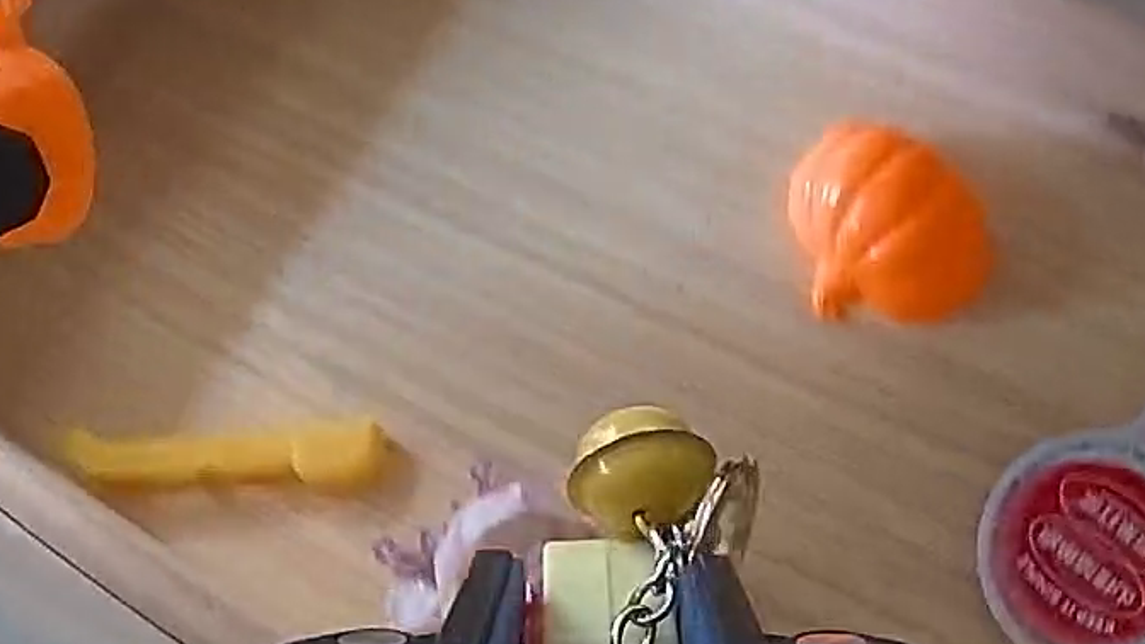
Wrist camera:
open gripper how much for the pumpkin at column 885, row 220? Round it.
About 0.05 meters
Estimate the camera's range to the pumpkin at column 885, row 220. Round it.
About 0.31 meters
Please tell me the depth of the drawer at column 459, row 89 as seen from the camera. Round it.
About 0.34 meters
